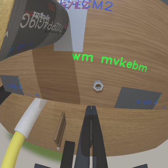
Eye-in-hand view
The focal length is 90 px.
Prompt: How much extra depth does pixel x=102, y=116 have over the nut at x=99, y=87?
Response: About 48.0 inches

Prompt: Please verify whether the lens is less than 3 inches from the can at x=30, y=29. Answer yes or no.
Response: Yes

Prompt: Does pixel x=90, y=72 appear closer to the camera than pixel x=139, y=116 in this picture? Answer yes or no.
Response: Yes

Prompt: Estimate the real-world distance between pixel x=61, y=163 and the nut at x=99, y=87.
Response: About 96.2 inches

Prompt: Which is closer: pixel x=133, y=108, pixel x=61, y=163?
Response: Pixel x=133, y=108

Prompt: Work out how far pixel x=131, y=99 is from the camera's viewpoint.
Response: About 6.4 inches

Prompt: Distance of pixel x=43, y=65 from the lens?
Response: About 5.7 inches

